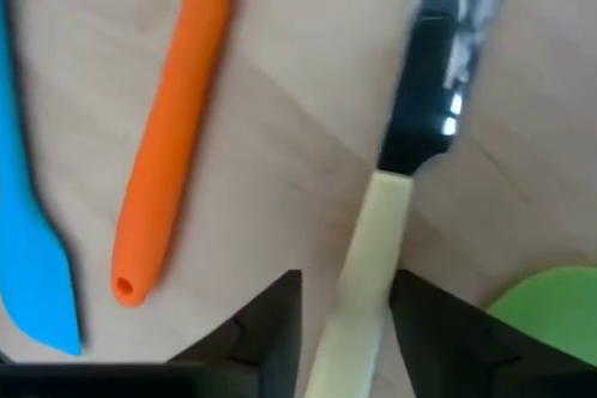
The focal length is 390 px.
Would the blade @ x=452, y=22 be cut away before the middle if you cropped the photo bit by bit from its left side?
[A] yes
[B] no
[B] no
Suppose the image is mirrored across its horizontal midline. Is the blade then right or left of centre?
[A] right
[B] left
[A] right
